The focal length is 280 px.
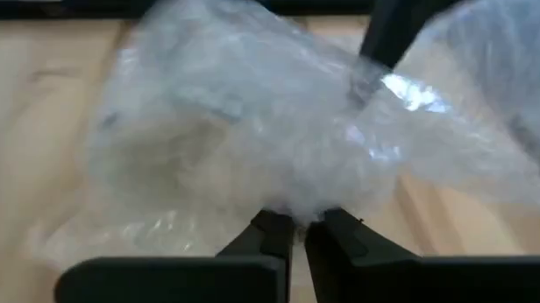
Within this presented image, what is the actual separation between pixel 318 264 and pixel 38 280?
0.553 ft

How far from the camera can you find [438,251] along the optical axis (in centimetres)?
17.1

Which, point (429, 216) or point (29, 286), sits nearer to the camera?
point (29, 286)

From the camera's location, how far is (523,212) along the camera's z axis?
0.620 ft

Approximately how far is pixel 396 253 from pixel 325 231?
18mm

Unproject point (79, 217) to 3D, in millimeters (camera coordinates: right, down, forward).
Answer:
(-122, 42, 180)

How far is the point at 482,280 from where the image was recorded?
3.4 centimetres

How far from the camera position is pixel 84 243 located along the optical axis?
16.9 cm

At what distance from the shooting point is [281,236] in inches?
2.63

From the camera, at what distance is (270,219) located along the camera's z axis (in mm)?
76

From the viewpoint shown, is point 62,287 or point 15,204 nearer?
point 62,287

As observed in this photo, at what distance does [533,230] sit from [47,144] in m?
0.350

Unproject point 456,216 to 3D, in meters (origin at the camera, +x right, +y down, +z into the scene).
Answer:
(0.124, 0.044, 0.186)

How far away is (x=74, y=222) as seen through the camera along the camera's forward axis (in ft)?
0.585

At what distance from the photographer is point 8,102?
0.820 feet

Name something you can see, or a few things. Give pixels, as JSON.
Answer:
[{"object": "clear wrap", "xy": [297, 203]}]

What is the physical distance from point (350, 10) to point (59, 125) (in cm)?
31.3
